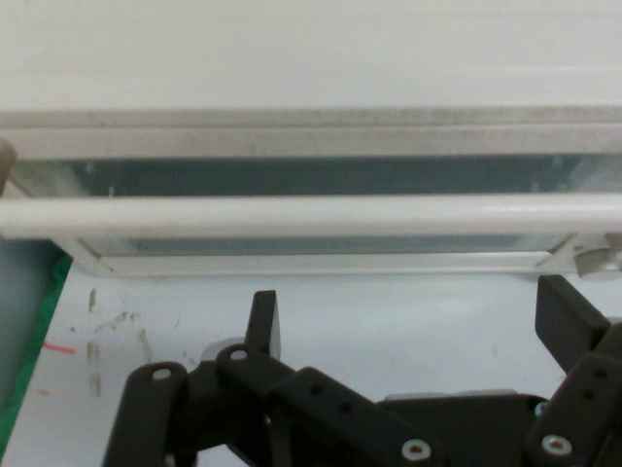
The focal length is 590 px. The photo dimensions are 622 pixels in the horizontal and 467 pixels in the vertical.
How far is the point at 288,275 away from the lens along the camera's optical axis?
1.900ft

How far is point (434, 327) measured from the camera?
55.3 cm

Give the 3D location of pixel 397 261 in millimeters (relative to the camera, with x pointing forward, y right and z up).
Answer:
(543, 79, -26)

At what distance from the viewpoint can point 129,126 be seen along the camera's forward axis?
1.021 feet

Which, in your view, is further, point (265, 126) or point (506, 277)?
point (506, 277)

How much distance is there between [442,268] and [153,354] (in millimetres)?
285

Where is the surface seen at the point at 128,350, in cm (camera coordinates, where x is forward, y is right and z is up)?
(56.0, -17.3, -11.2)

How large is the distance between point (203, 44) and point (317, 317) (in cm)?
31.1

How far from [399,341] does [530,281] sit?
141mm

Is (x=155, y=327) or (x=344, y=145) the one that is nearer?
(x=344, y=145)

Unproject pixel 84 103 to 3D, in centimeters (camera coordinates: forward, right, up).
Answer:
(30.4, -11.7, 6.6)

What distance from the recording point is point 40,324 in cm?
61.3

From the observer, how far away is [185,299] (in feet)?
1.889

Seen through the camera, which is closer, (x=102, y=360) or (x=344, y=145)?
(x=344, y=145)

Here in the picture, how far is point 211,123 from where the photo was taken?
30.8 cm

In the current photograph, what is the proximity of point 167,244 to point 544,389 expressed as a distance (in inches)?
14.36

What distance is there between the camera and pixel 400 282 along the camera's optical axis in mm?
572

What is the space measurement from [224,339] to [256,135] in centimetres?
29.7

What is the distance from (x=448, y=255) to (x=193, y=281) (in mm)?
248

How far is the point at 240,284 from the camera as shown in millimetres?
579

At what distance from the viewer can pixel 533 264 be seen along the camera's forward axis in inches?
20.72
